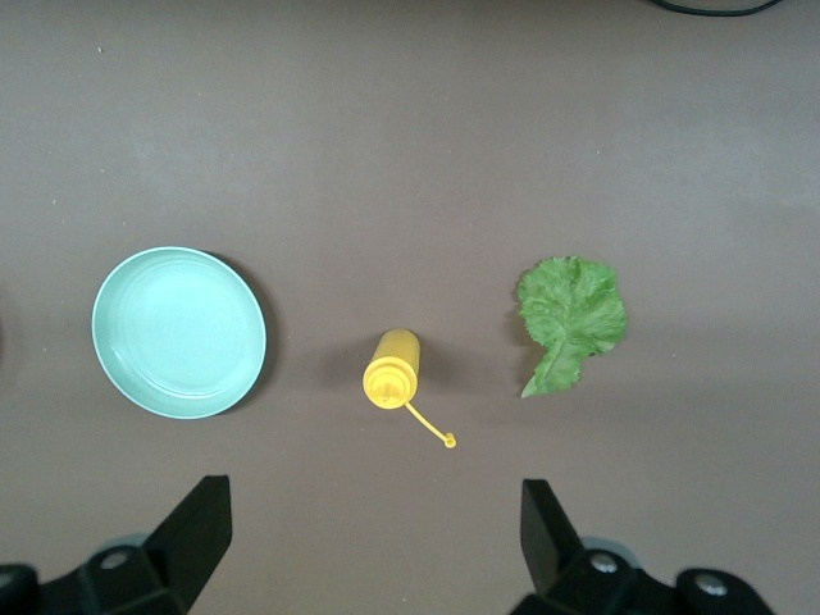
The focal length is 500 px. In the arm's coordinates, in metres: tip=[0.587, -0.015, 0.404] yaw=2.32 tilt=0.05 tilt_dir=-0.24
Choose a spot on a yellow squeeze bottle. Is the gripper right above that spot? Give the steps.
Yellow squeeze bottle: at (391, 374)
Spot straight below the gripper: (414, 311)
Error right in the image ≈ -0.016 m
Error up in the image ≈ -0.033 m
Image right, in the arm's axes = (cos(yaw), sin(yaw)) = (cos(2.32), sin(2.32)) = (-0.681, 0.732)
Image up, in the arm's axes = (-sin(yaw), cos(yaw)) = (-0.732, -0.681)
Move = error right · image right + error up · image up = -0.016 · (-0.681, 0.732) + (-0.033) · (-0.732, -0.681) = (0.035, 0.011) m
New position = tip + move = (0.587, -0.015) + (0.035, 0.011) = (0.622, -0.004) m
Length of the move = √(0.035² + 0.011²) = 0.037 m
Lined up (within 0.02 m)? 0.037 ≥ 0.02, so no
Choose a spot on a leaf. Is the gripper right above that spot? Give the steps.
Leaf: at (573, 313)
Spot straight below the gripper: (414, 311)
Error right in the image ≈ 0.176 m
Error up in the image ≈ -0.001 m
Image right, in the arm's axes = (cos(yaw), sin(yaw)) = (cos(2.32), sin(2.32)) = (-0.681, 0.732)
Image up, in the arm's axes = (-sin(yaw), cos(yaw)) = (-0.732, -0.681)
Move = error right · image right + error up · image up = 0.176 · (-0.681, 0.732) + (-0.001) · (-0.732, -0.681) = (-0.119, 0.130) m
New position = tip + move = (0.587, -0.015) + (-0.119, 0.130) = (0.468, 0.115) m
Length of the move = √((-0.119)² + 0.130²) = 0.176 m
Lined up (within 0.02 m)? 0.176 ≥ 0.02, so no
